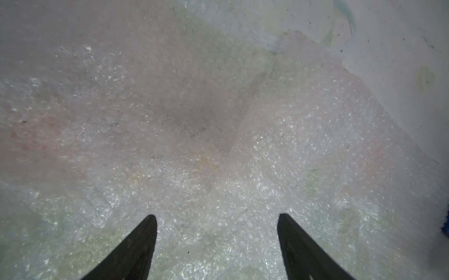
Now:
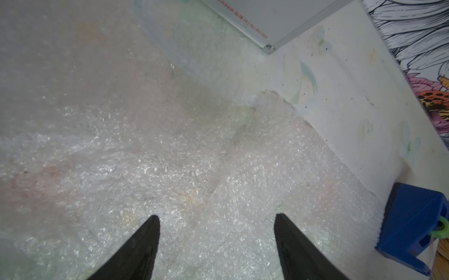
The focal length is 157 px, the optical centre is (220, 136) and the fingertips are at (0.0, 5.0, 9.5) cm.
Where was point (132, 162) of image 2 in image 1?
[135, 113]
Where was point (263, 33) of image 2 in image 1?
out of view
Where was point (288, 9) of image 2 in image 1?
out of view
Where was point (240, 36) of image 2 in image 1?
out of view
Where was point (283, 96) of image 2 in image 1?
[312, 38]
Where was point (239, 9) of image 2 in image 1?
out of view
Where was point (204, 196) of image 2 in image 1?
[219, 154]
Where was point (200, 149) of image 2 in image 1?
[212, 99]
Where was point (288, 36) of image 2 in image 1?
out of view
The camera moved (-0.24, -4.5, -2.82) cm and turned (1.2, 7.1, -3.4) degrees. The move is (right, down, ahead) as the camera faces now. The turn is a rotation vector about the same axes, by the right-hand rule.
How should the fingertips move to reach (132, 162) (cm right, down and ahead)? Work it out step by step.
In image 1: (135, 113)
Lens distortion: small
Corrected for the turn = (135, 113) rotated by (-1.2, -7.1, 3.4) degrees = (110, 109)
Shift in y = 109 - 162 = -53 px
Pixels from centre = 109 - 136 = -27 px
Depth = (focal length * move down - pixels from centre * move ahead) / shift = (157 * (-4.5) - (-27) * (-2.82)) / (-53) = (-706.5 - 76.14) / (-53) = -782.64 / (-53) = 14.8 cm
Right of the camera ≈ -8.2 cm
Down from the camera ≈ 2.3 cm
From the fingertips = (right, down, depth) - fingertips = (-8.2, 2.3, 14.8) - (0.0, 5.0, 9.5) = (-8.2, -2.7, 5.3) cm
Between the fingers? no
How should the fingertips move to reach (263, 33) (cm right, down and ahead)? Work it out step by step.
In image 1: out of view, so can't triangulate
Estimated depth ≈ 19.3 cm
Right of the camera ≈ 5.4 cm
Down from the camera ≈ -11.8 cm
From the fingertips = (right, down, depth) - fingertips = (5.4, -11.8, 19.3) - (0.0, 5.0, 9.5) = (5.4, -16.8, 9.8) cm
Between the fingers? no
